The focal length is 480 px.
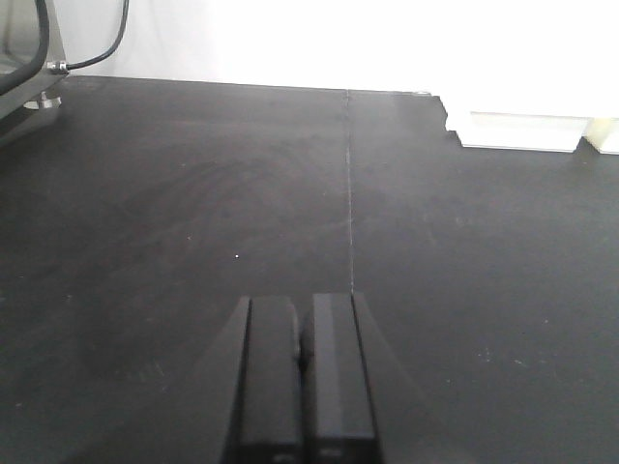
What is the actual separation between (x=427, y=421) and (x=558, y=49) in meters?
0.78

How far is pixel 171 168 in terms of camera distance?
0.51 metres

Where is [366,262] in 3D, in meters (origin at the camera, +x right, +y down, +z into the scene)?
(0.055, 0.042, 0.383)

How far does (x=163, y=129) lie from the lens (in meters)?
0.60

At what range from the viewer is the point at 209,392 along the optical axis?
0.08 m

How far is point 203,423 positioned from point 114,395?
23.8 cm

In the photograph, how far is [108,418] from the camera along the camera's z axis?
0.864ft

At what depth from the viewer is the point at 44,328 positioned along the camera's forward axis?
31.6cm

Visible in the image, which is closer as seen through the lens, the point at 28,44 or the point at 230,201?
the point at 230,201

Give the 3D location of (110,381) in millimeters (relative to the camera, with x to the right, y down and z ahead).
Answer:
(-110, 101, 283)

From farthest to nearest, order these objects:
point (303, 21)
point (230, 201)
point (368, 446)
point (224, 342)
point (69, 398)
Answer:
point (303, 21) > point (230, 201) > point (69, 398) > point (224, 342) > point (368, 446)

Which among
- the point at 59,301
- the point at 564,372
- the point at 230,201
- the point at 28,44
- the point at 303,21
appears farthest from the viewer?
the point at 303,21

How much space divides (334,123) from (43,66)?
1.261 ft

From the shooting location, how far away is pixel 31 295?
342 mm

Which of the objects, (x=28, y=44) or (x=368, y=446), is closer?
(x=368, y=446)

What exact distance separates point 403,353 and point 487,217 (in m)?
0.20

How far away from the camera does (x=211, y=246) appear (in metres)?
0.40

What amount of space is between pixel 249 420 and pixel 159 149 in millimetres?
510

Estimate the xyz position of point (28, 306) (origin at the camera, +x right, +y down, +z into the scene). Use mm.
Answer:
(-186, 66, 332)

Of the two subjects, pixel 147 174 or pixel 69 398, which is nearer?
pixel 69 398

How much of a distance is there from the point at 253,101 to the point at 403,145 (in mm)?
236

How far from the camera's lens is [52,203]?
1.461ft

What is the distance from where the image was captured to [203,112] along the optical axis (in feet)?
2.13
